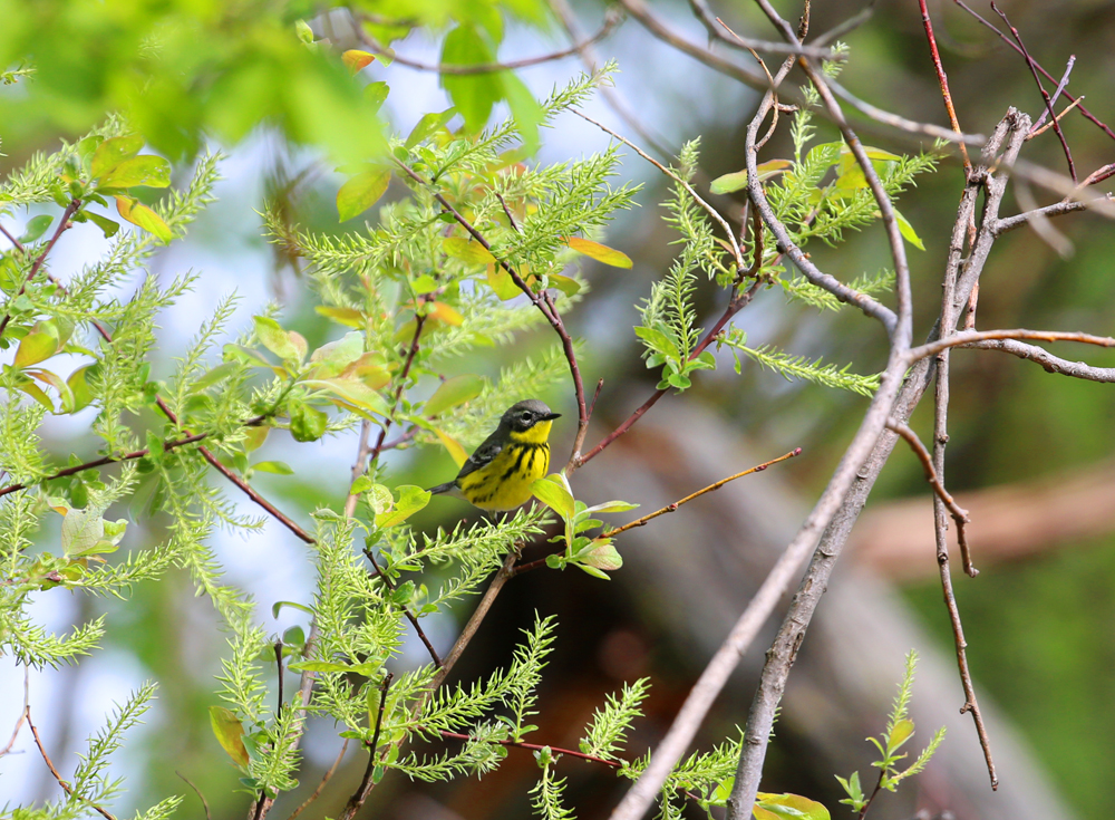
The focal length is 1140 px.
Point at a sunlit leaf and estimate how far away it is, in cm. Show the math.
Location: (139, 173)
Endpoints: (100, 179), (170, 169)
Size in the image = sqrt((170 - 100)^2 + (179 - 169)^2) = 71 px
Real size ≈ 3.9 cm
Depth = focal length * real size / size in the image = 1140 * 3.9 / 71 = 62.6 cm
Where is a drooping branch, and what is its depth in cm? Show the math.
Location: (493, 67)
Endpoints: (372, 51), (622, 20)
Size in the image = sqrt((622 - 372)^2 + (51 - 20)^2) = 252 px
Real size ≈ 12.6 cm
Depth = focal length * real size / size in the image = 1140 * 12.6 / 252 = 57.0 cm
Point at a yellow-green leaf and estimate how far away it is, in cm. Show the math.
Location: (742, 176)
Endpoints: (708, 189), (791, 162)
Size in the image = sqrt((791 - 708)^2 + (189 - 162)^2) = 87 px
Real size ≈ 5.4 cm
Depth = focal length * real size / size in the image = 1140 * 5.4 / 87 = 70.8 cm
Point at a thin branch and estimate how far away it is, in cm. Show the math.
Location: (534, 299)
Endpoints: (398, 161), (588, 424)
Size in the image = sqrt((588 - 398)^2 + (424 - 161)^2) = 324 px
Real size ≈ 20.6 cm
Depth = focal length * real size / size in the image = 1140 * 20.6 / 324 = 72.5 cm
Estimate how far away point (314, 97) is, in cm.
48.9
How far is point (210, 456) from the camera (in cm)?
67.2
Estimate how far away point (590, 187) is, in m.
0.719
